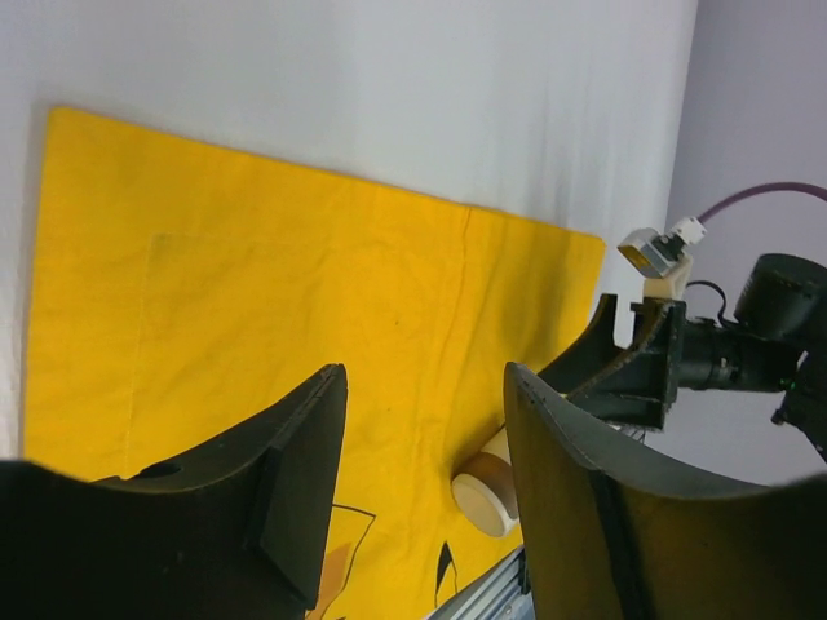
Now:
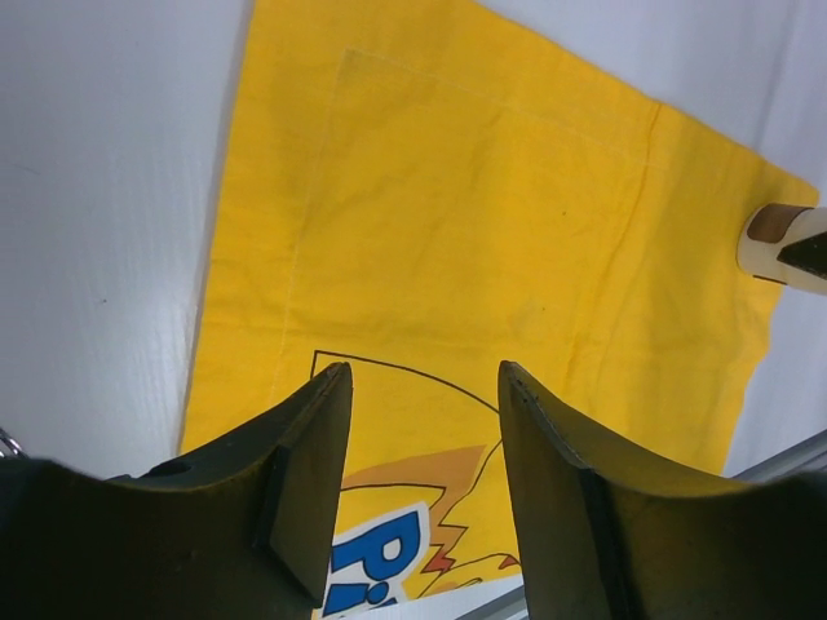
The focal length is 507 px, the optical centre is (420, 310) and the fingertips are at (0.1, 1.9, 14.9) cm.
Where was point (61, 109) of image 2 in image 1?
out of view
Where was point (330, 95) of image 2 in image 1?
[142, 283]
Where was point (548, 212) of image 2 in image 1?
[382, 326]
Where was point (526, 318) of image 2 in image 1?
[374, 423]
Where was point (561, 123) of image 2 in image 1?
[384, 247]
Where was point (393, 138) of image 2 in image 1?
[218, 306]
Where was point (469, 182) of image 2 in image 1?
[303, 323]
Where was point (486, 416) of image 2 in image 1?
[348, 518]
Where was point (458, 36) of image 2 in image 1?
[273, 197]
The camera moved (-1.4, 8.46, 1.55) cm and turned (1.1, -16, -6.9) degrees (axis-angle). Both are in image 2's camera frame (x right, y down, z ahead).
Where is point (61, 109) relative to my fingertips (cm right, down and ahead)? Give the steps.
Match in image 1: out of view, so can't triangulate
Depth ~ 19.4 cm
Right of the camera ~ -14.0 cm
Down from the camera ~ -7.8 cm
From the fingertips = (right, down, depth) - fingertips = (-14.0, -7.8, 19.4) - (0.1, 1.9, 14.9) = (-14.1, -9.7, 4.5) cm
If I closed now, would that point be between the fingertips? no
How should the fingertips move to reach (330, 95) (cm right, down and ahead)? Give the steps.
Match in image 1: (142, 283)
Lens distortion: small
Without the rotation = (142, 283) rotated by (-1.1, 16, 6.9) degrees = (309, 273)
Disparity in y = 273 - 95 = 178 px
Pixels from centre = 273 - 310 = -37 px
Depth = (focal length * move down - pixels from centre * move ahead) / disparity = (507 * 8.46 - (-37) * 1.55) / 178 = (4289.22 - (-57.35)) / 178 = 4346.57 / 178 = 24.4 cm
Right of the camera = (x - centre x) * depth / focal length = (330 - 420) * 24.4 / 507 = -4.3 cm
Down from the camera = (y - centre y) * depth / focal length = (95 - 310) * 24.4 / 507 = -10.3 cm
From the fingertips = (right, down, depth) - fingertips = (-4.3, -10.3, 24.4) - (0.1, 1.9, 14.9) = (-4.4, -12.2, 9.5) cm
If I closed now, would that point be between the fingertips? no
